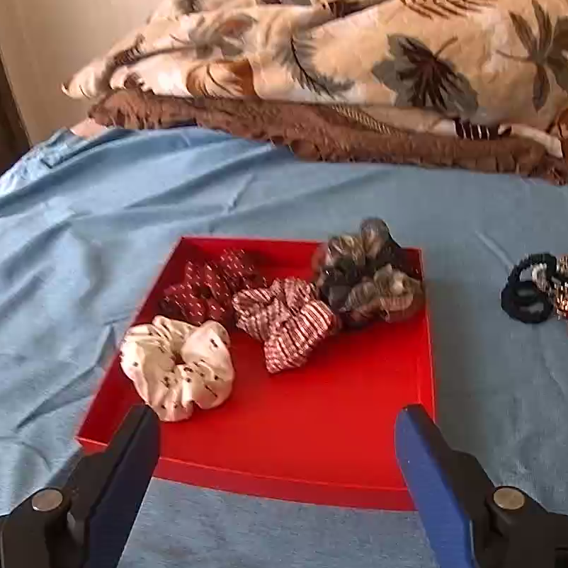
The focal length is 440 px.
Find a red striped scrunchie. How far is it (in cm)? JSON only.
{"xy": [287, 326], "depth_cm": 33.4}
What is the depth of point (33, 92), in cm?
101.5
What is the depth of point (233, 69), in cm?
56.3
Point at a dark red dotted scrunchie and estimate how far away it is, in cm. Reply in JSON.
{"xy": [212, 284], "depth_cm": 36.5}
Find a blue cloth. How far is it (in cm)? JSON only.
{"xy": [0, 319], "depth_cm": 40.6}
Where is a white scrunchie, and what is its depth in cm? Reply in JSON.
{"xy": [178, 365], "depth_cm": 32.0}
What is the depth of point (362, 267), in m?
0.362
